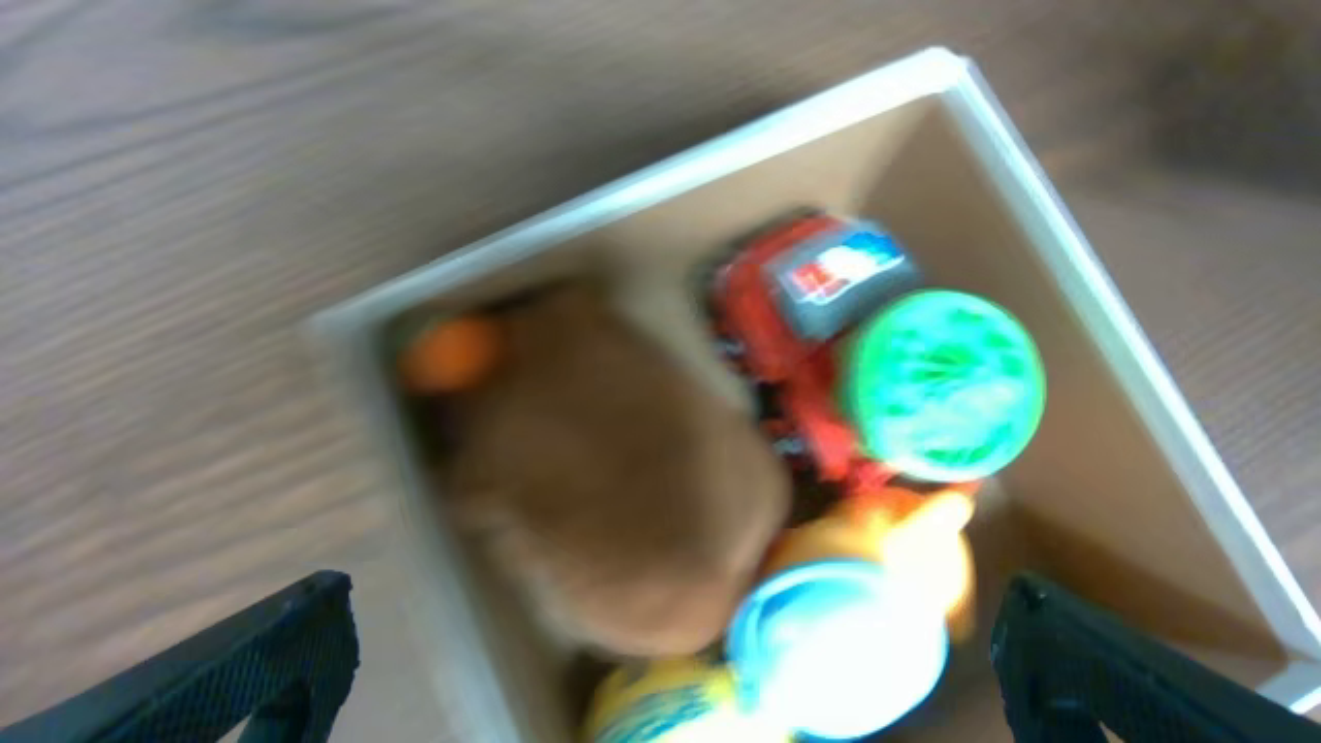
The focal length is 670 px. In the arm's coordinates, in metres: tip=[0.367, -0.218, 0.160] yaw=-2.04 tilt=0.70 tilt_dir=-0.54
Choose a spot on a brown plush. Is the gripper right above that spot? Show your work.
Brown plush: at (616, 477)
Going straight down, the gripper lands at: (642, 578)
Gap right in the picture ≈ -0.007 m
Gap up in the picture ≈ 0.025 m
Picture right, in the arm's axes = (cos(yaw), sin(yaw)) = (cos(-2.04), sin(-2.04)) = (-0.452, -0.892)
Picture up, in the arm's axes = (-sin(yaw), cos(yaw)) = (0.892, -0.452)
Move = gap right × picture right + gap up × picture up = -0.007 × (-0.452, -0.892) + 0.025 × (0.892, -0.452) = (0.025, -0.005) m
Goal = tip + move = (0.367, -0.218) + (0.025, -0.005) = (0.392, -0.223) m
Distance to move = √(0.025² + (-0.005)²) = 0.025 m
Lined up (within 0.02 m)? 0.025 ≥ 0.02, so no
